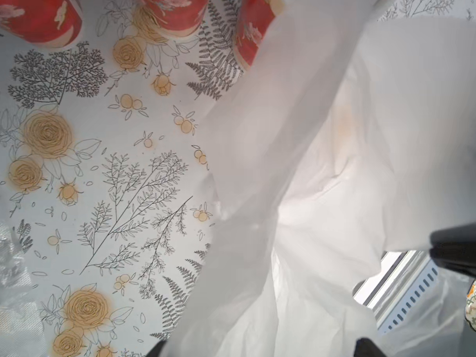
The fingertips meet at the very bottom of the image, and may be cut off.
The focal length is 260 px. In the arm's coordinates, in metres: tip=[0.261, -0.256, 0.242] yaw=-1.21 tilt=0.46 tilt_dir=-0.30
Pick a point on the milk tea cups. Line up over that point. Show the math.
Milk tea cups: pixel (14, 0)
Going straight down, the gripper lands at: (204, 226)
Error right in the picture ≈ -0.117 m
Error up in the picture ≈ 0.156 m
Picture right, in the arm's axes = (cos(yaw), sin(yaw)) = (cos(-1.21), sin(-1.21)) = (0.353, -0.936)
Picture up, in the arm's axes = (-sin(yaw), cos(yaw)) = (0.936, 0.353)
Move = error right × picture right + error up × picture up = -0.117 × (0.353, -0.936) + 0.156 × (0.936, 0.353) = (0.105, 0.165) m
Goal = tip + move = (0.261, -0.256) + (0.105, 0.165) = (0.366, -0.091) m
Length of the move = √(0.105² + 0.165²) = 0.196 m
Lined up before the move (within 0.02 m)? 0.196 ≥ 0.02, so no
